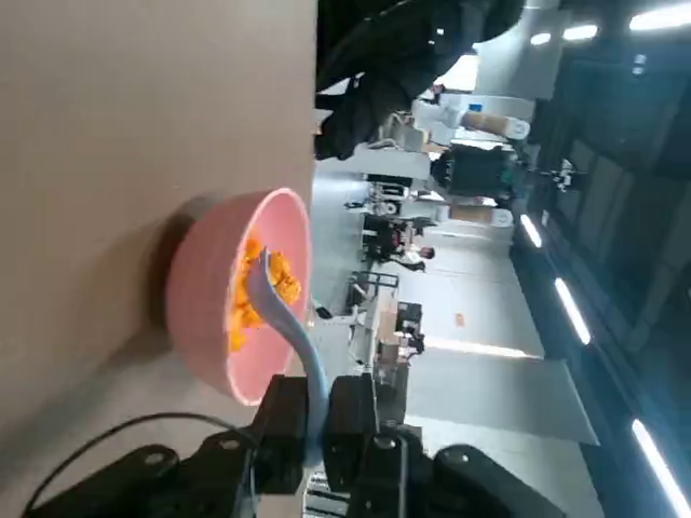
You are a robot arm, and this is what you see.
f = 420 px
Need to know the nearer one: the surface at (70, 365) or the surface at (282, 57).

surface at (70, 365)

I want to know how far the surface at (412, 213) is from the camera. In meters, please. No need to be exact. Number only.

2.2

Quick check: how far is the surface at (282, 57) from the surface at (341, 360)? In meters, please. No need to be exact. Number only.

2.4

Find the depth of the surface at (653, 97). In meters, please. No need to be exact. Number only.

5.1

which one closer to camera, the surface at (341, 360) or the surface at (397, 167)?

surface at (397, 167)

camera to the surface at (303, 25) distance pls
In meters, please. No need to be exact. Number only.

0.4

